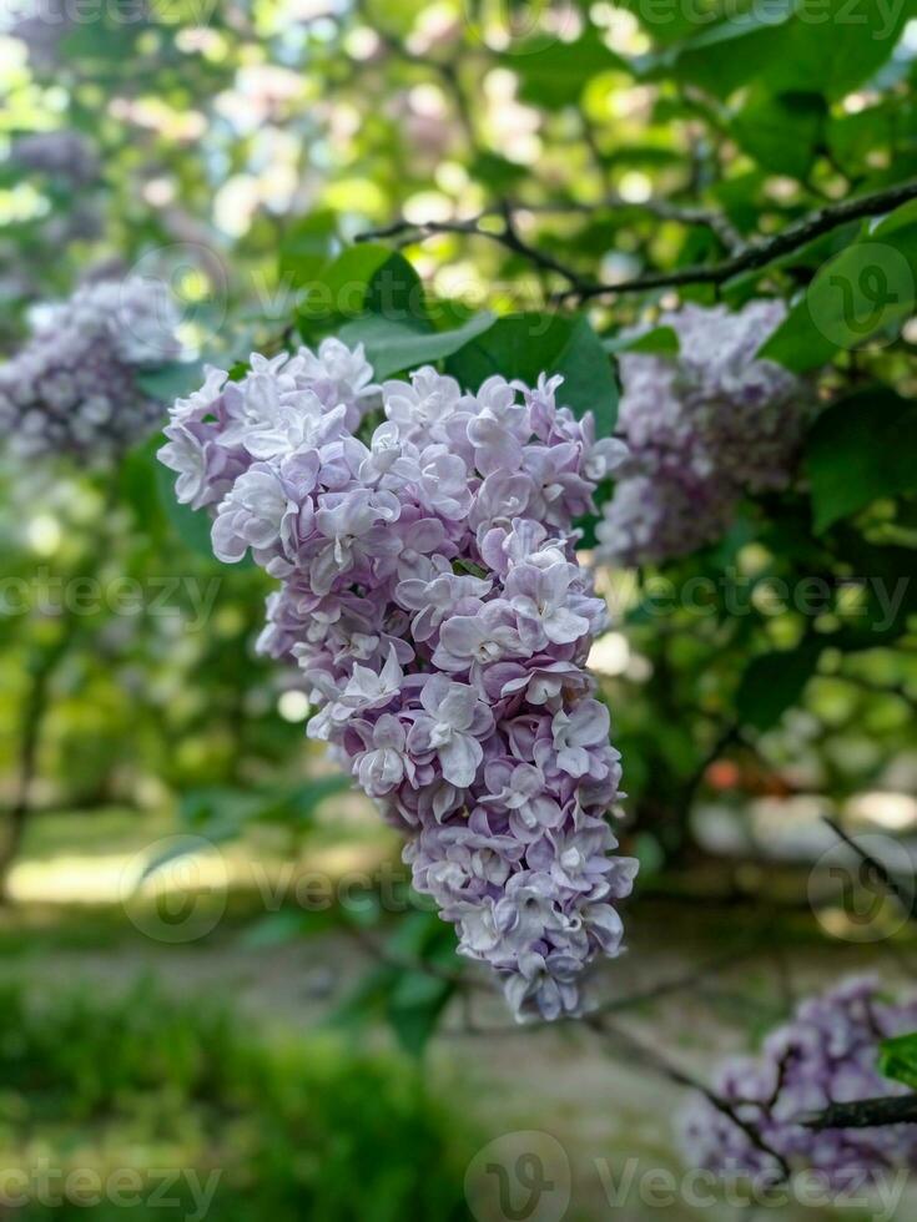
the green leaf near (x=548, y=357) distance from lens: 46.2cm.
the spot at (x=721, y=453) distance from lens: 56.4cm.
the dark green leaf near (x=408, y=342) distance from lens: 44.4cm.
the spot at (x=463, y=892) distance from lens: 38.1cm.
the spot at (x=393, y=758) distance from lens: 38.5cm.
